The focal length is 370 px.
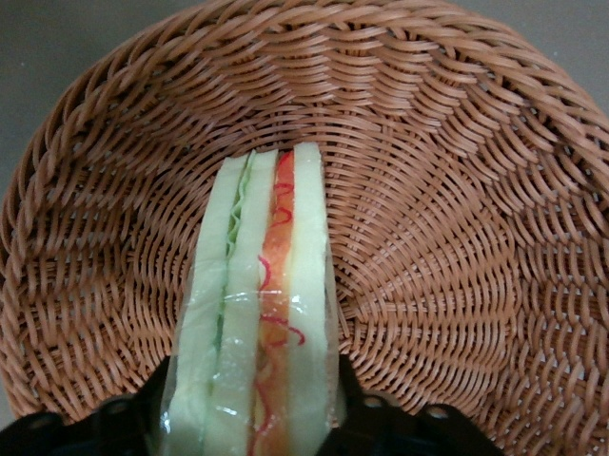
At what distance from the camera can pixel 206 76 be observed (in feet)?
0.531

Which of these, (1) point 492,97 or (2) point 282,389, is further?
(1) point 492,97

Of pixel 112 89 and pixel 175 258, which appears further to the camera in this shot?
pixel 175 258

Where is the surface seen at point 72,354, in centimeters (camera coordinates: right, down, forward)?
(-12.3, 6.4, 19.3)

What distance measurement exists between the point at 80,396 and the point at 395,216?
0.193m

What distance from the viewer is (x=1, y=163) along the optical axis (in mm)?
207

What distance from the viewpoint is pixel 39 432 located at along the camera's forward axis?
0.095 metres

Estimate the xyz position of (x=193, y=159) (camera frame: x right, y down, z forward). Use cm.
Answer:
(-6.0, -3.9, 19.4)

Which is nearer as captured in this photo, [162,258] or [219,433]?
[219,433]

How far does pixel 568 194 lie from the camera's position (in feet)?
0.536

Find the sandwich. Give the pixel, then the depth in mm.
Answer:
[255,313], 128 mm

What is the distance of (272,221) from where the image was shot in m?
0.148

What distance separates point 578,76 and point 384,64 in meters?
0.108

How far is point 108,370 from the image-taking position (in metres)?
0.203

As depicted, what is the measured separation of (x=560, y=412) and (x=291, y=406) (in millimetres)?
150

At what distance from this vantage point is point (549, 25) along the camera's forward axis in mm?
184

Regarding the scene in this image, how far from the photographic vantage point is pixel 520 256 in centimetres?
19.3

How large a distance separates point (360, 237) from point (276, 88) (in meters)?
0.088
